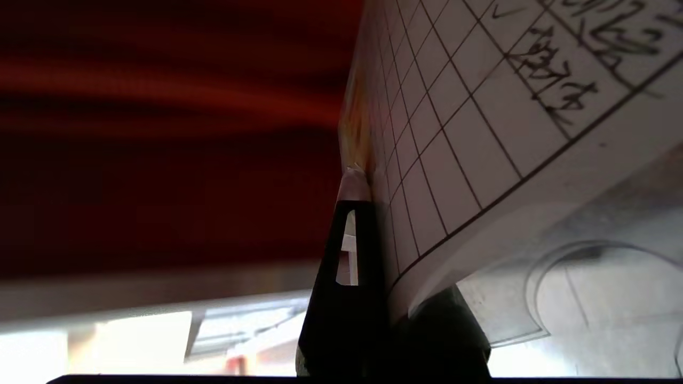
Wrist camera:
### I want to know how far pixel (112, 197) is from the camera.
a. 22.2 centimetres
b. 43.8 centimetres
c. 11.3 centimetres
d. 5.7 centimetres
a.

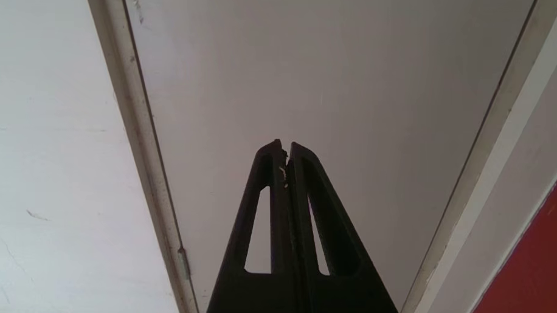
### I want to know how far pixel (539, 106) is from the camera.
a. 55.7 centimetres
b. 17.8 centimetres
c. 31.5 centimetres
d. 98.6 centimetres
a.

